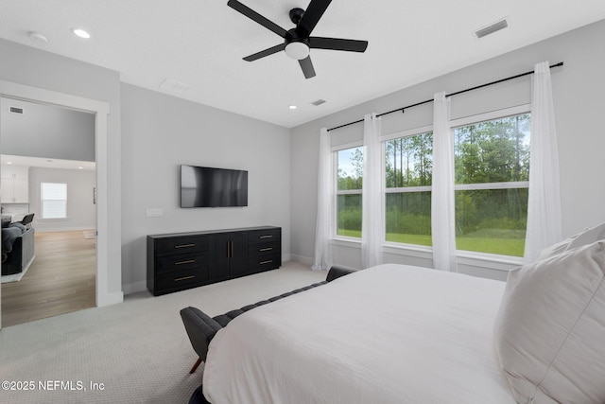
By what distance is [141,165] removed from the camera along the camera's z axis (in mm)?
3717

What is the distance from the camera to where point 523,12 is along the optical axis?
7.50ft

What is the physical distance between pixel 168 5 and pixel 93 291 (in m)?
3.68

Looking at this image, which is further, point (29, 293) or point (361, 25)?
point (29, 293)

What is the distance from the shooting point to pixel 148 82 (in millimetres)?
3541

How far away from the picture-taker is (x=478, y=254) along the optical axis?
318 centimetres

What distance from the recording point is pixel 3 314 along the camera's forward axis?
280 cm

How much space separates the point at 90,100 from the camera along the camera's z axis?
3.04 metres

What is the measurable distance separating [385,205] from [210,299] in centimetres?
294

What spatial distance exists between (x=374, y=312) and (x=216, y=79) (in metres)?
3.44

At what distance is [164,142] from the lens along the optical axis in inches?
154

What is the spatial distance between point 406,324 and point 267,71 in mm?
3158

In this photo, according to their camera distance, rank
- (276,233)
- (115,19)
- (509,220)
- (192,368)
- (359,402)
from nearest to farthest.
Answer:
(359,402), (192,368), (115,19), (509,220), (276,233)

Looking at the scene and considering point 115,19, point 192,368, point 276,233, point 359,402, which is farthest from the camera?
point 276,233

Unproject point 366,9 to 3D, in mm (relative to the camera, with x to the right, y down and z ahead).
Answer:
(558, -1678, 2215)

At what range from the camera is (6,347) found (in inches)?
86.2

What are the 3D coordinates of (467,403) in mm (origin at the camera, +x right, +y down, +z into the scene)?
(475, 580, 729)

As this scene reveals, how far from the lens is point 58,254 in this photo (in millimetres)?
5719

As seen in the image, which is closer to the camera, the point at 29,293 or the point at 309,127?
the point at 29,293

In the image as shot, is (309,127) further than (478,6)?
Yes

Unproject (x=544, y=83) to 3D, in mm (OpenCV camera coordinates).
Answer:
(2496, -1221, 2617)

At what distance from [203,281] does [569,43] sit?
5.19 metres

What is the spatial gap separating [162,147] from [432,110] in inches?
158
